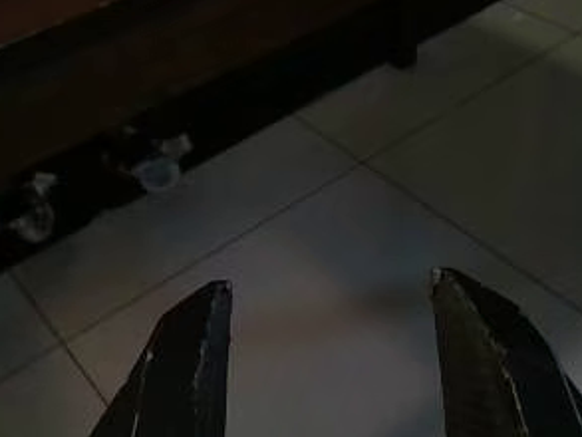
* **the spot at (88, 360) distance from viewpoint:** 1.013 metres
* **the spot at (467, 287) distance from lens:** 0.103 metres
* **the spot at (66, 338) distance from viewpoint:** 1.040 metres
